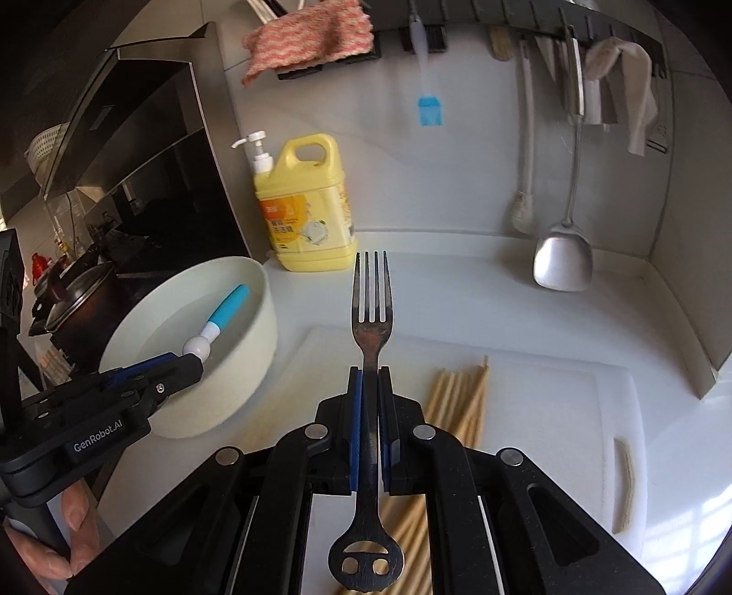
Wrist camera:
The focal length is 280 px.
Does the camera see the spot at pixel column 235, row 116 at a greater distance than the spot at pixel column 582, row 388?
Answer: Yes
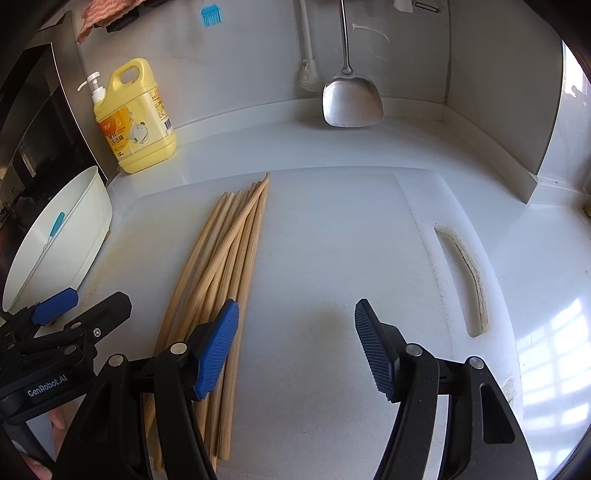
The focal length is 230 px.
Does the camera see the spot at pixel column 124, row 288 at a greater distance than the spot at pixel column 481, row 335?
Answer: Yes
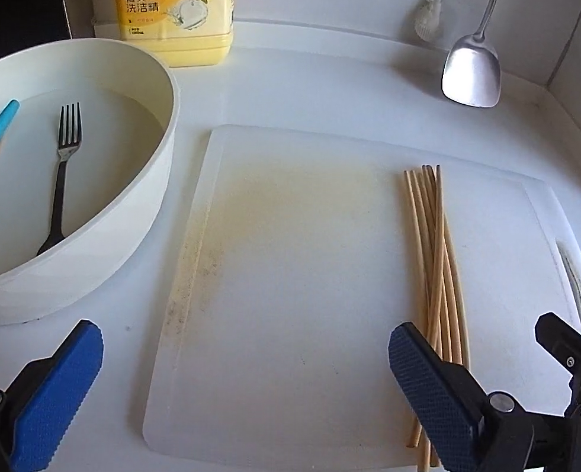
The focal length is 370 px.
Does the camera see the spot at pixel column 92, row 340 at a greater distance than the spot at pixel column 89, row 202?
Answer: No
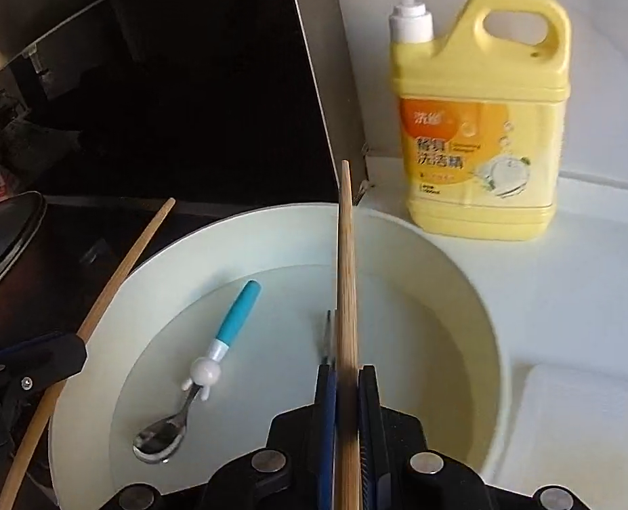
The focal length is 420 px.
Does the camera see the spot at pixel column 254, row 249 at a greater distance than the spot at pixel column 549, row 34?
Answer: Yes
